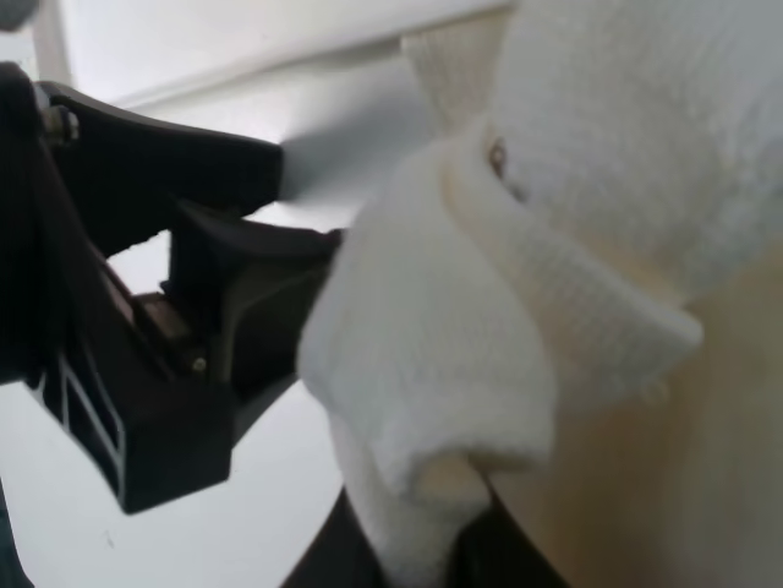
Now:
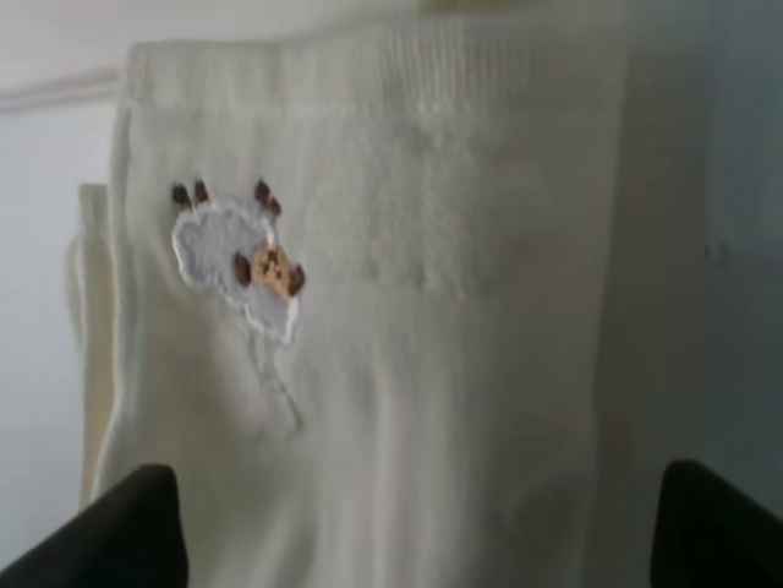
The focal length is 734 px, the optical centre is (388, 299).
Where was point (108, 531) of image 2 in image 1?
on the gripper
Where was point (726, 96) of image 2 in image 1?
out of view
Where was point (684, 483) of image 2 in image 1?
on the gripper
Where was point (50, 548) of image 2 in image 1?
on the gripper
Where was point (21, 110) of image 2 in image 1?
[186, 100]
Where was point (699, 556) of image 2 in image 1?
on the gripper
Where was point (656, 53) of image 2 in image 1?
out of view
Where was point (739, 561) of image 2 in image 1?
on the gripper
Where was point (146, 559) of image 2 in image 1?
on the gripper
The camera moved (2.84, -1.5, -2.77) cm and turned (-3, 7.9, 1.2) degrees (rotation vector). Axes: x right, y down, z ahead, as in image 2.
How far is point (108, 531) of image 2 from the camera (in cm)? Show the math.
Match in image 1: it moves with the camera, so can't triangulate
Depth ≈ 9.4 cm
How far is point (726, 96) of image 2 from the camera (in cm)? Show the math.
Match in image 1: out of view, so can't triangulate
Depth ≈ 12.4 cm
